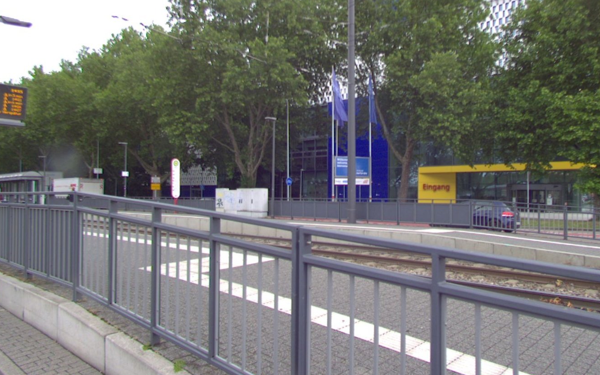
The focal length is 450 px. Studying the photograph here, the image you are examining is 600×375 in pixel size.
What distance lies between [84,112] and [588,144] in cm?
4492

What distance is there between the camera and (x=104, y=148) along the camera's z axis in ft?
195

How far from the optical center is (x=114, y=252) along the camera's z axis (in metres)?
7.25

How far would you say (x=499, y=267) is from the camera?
9723 millimetres

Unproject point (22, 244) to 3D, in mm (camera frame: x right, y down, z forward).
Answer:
(-3074, 618, 5247)

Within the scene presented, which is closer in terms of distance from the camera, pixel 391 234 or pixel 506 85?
pixel 391 234

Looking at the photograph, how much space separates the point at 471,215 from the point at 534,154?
63.2 ft

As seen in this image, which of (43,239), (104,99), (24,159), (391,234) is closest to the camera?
(43,239)

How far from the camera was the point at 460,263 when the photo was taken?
10324 millimetres

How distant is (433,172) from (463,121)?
86.2 ft

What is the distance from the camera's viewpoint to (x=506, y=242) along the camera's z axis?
11.0 meters

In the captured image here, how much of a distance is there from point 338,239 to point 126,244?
289 inches

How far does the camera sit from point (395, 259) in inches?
443

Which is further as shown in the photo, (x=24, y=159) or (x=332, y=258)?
(x=24, y=159)

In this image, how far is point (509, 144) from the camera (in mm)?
29905

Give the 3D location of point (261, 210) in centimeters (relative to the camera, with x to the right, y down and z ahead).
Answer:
(-176, 107, 2150)

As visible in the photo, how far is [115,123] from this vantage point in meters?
48.5

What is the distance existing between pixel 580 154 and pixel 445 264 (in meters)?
20.4

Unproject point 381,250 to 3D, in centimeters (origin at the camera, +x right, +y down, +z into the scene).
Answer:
(221, 166, 1212)

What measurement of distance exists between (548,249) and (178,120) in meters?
32.8

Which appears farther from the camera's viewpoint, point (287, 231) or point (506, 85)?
point (506, 85)

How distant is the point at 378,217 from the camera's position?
17.2 metres

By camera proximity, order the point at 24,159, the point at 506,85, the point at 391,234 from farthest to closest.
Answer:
the point at 24,159 → the point at 506,85 → the point at 391,234
